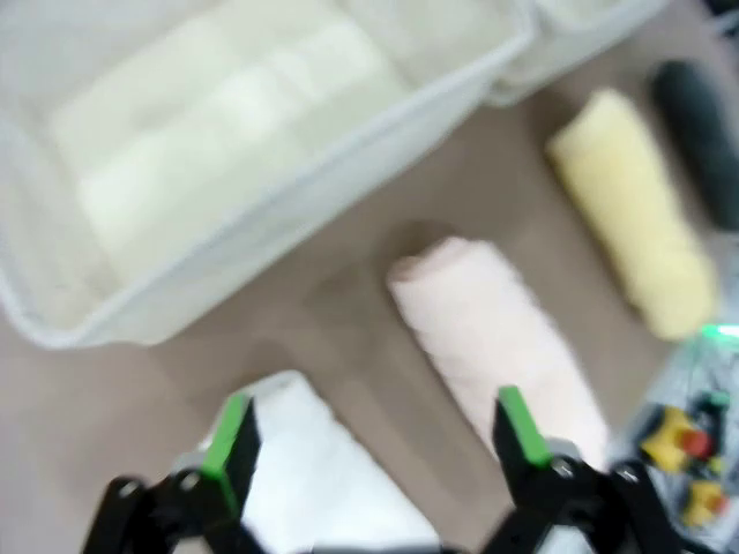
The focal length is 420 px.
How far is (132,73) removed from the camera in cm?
26.1

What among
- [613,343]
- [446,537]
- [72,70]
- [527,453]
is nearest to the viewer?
[527,453]

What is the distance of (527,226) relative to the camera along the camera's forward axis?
12.71 inches

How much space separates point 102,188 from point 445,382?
0.29 meters

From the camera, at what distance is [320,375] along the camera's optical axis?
282 millimetres

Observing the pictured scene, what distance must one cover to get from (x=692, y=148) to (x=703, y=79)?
8.8 cm

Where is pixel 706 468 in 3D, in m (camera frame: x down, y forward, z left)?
(0.335, 0.528, -0.612)

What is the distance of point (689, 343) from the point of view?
55.3cm

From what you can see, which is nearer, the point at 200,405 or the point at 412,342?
the point at 200,405

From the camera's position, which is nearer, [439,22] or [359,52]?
[439,22]

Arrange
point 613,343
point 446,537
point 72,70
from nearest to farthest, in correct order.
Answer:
point 72,70
point 446,537
point 613,343

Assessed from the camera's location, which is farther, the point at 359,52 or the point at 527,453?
the point at 359,52

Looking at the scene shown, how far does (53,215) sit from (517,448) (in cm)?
27.0

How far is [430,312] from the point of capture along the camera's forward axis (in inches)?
9.86

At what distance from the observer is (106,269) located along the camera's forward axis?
9.73 inches

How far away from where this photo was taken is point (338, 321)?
288 millimetres

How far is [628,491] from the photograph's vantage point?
7.6cm

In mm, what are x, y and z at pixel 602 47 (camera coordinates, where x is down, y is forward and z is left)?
(-235, 326, -232)

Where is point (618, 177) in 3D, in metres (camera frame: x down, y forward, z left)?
(-0.083, 0.279, -0.193)

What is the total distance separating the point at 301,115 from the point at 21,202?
19.9cm

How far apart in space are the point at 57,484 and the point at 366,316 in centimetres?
27.7

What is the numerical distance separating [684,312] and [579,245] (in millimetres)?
117

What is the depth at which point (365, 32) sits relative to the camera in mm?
299
